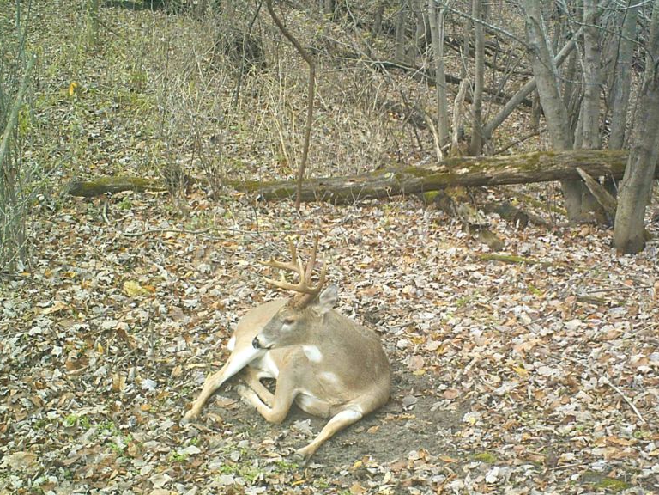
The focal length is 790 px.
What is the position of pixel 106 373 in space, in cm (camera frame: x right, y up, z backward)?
(-210, -118, -741)

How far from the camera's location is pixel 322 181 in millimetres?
11671

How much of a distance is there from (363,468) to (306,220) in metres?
5.29

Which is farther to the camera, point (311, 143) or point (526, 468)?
point (311, 143)

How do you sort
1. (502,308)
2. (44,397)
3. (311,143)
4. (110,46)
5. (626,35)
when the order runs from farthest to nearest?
1. (110,46)
2. (311,143)
3. (626,35)
4. (502,308)
5. (44,397)

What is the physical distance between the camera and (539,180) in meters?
11.0

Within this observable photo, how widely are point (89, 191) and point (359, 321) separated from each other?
4506 millimetres

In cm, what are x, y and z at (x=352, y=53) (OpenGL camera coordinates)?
(44, 375, -1530)

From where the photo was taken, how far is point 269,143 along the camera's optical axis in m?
13.1

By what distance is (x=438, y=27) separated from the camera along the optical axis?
12601 millimetres

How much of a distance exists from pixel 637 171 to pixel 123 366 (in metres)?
6.61

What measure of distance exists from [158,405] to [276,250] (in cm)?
348

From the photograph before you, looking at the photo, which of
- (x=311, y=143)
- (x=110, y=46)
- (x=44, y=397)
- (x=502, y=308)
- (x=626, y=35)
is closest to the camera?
(x=44, y=397)

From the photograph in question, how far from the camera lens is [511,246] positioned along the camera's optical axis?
10382mm

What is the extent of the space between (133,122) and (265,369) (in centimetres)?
673

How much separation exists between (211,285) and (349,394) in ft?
9.19

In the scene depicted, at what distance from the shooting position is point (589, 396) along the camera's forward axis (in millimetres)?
6731

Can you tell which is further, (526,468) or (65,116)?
(65,116)

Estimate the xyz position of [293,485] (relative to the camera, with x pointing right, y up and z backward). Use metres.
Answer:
(-0.28, -1.86, -6.17)

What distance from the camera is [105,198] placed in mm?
10752

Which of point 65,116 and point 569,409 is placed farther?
point 65,116

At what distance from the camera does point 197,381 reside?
7.56 meters

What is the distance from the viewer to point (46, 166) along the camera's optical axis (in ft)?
36.3
